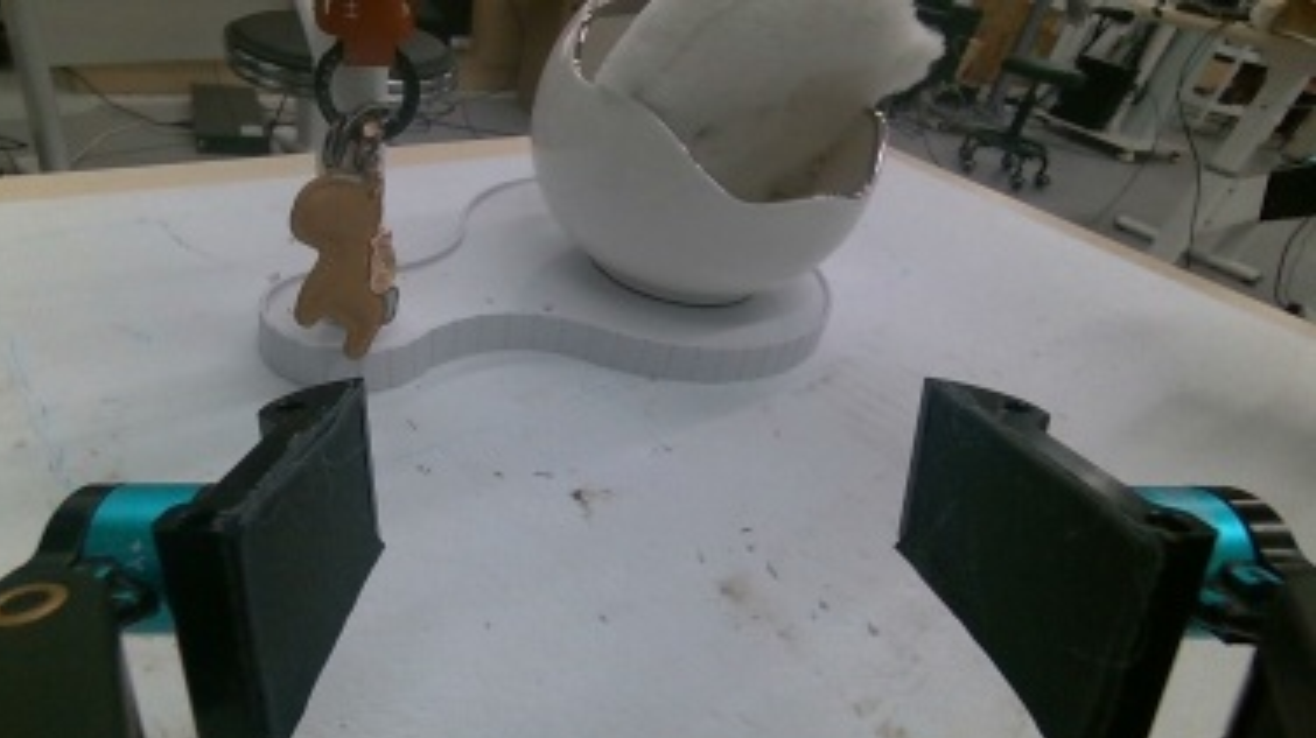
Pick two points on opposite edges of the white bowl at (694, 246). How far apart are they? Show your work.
True size ≈ 12.3 cm
Edge pixels: (537, 100), (842, 241)
Size in pixels = √((842 − 537)² + (241 − 100)²) = 336 px
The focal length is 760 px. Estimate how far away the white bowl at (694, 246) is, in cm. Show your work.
Depth = focal length × true size / size in pixels = 760 × 12.3 / 336 = 27.8 cm
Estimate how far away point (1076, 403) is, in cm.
33.5
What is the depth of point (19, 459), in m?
0.20
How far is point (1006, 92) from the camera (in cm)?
331.2
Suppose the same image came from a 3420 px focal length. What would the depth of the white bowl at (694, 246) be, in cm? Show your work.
Depth = focal length × true size / size in pixels = 3420 × 12.3 / 336 = 125.2 cm
